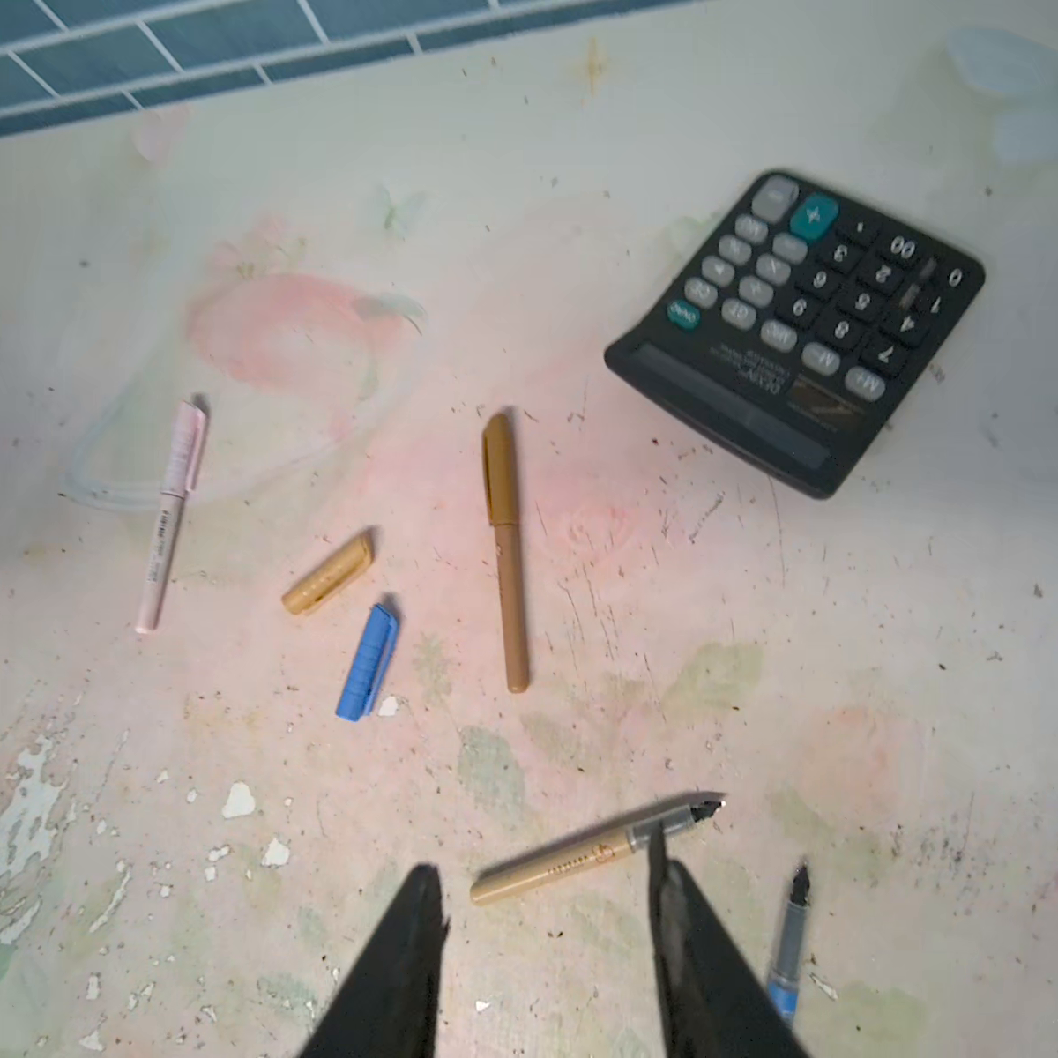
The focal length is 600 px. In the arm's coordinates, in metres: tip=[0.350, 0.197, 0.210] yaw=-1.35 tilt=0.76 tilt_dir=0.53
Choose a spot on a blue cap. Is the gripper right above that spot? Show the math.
Blue cap: at (374, 651)
Where the gripper would land: (650, 775)
Offset right in the picture ≈ -0.141 m
Offset up in the picture ≈ 0.057 m
Picture right, in the arm's axes = (cos(yaw), sin(yaw)) = (cos(-1.35), sin(-1.35)) = (0.219, -0.976)
Picture up, in the arm's axes = (-sin(yaw), cos(yaw)) = (0.976, 0.219)
Move = offset right · picture right + offset up · picture up = -0.141 · (0.219, -0.976) + 0.057 · (0.976, 0.219) = (0.025, 0.150) m
New position = tip + move = (0.350, 0.197) + (0.025, 0.150) = (0.375, 0.347) m
Length of the move = √(0.025² + 0.150²) = 0.152 m
Lined up (within 0.02 m)? 0.152 ≥ 0.02, so no
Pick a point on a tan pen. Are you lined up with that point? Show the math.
Tan pen: at (497, 435)
Where the gripper would land: (650, 775)
Offset right in the picture ≈ -0.071 m
Offset up in the picture ≈ 0.163 m
Picture right, in the arm's axes = (cos(yaw), sin(yaw)) = (cos(-1.35), sin(-1.35)) = (0.219, -0.976)
Picture up, in the arm's axes = (-sin(yaw), cos(yaw)) = (0.976, 0.219)
Move = offset right · picture right + offset up · picture up = -0.071 · (0.219, -0.976) + 0.163 · (0.976, 0.219) = (0.144, 0.105) m
New position = tip + move = (0.350, 0.197) + (0.144, 0.105) = (0.494, 0.302) m
Length of the move = √(0.144² + 0.105²) = 0.178 m
Lined up (within 0.02 m)? 0.178 ≥ 0.02, so no
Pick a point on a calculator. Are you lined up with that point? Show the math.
Calculator: at (797, 328)
Where the gripper would land: (650, 775)
Offset right in the picture ≈ 0.082 m
Offset up in the picture ≈ 0.190 m
Picture right, in the arm's axes = (cos(yaw), sin(yaw)) = (cos(-1.35), sin(-1.35)) = (0.219, -0.976)
Picture up, in the arm's axes = (-sin(yaw), cos(yaw)) = (0.976, 0.219)
Move = offset right · picture right + offset up · picture up = 0.082 · (0.219, -0.976) + 0.190 · (0.976, 0.219) = (0.203, -0.038) m
New position = tip + move = (0.350, 0.197) + (0.203, -0.038) = (0.553, 0.159) m
Length of the move = √(0.203² + (-0.038)²) = 0.207 m
Lined up (within 0.02 m)? 0.207 ≥ 0.02, so no
